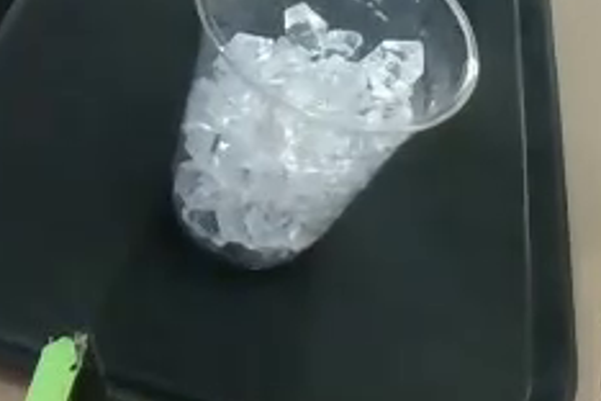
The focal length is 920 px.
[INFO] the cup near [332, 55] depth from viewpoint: 29.8 cm
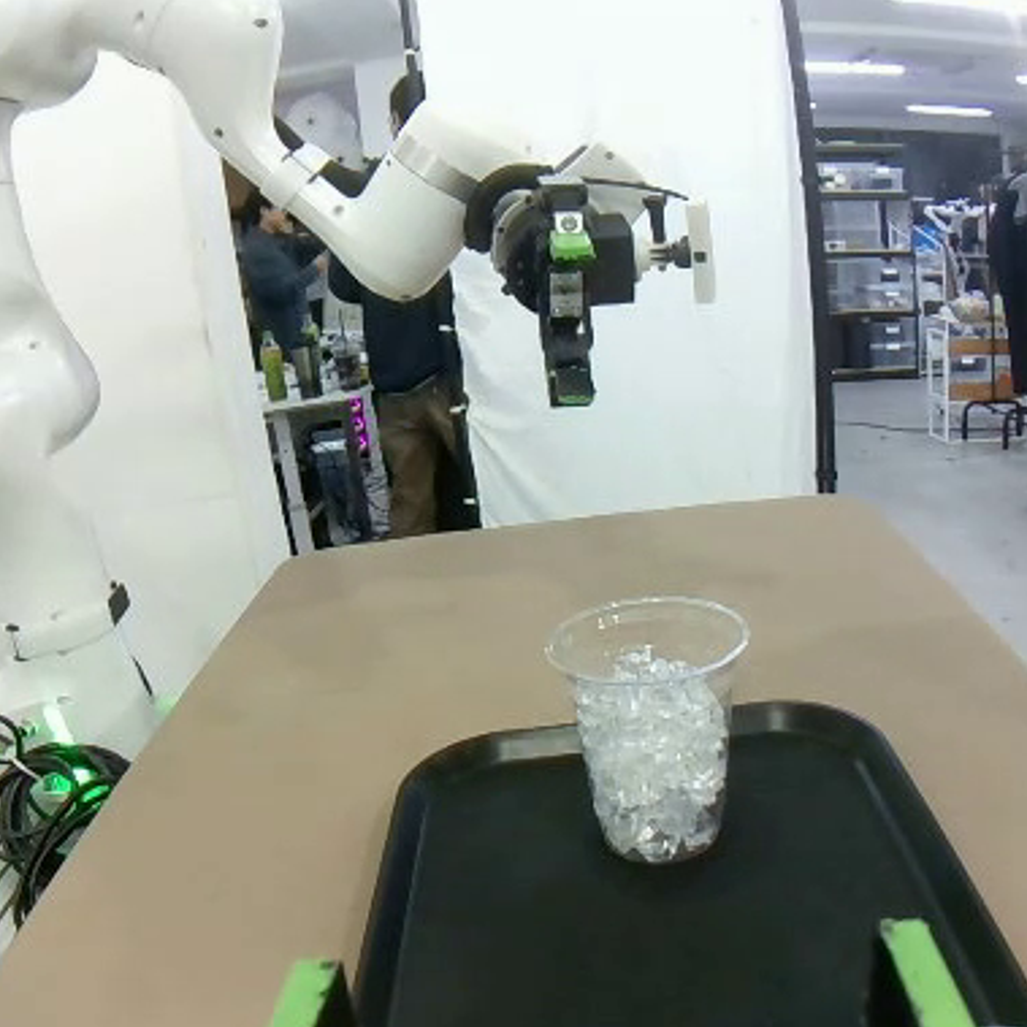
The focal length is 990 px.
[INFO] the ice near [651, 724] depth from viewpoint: 40.3 cm
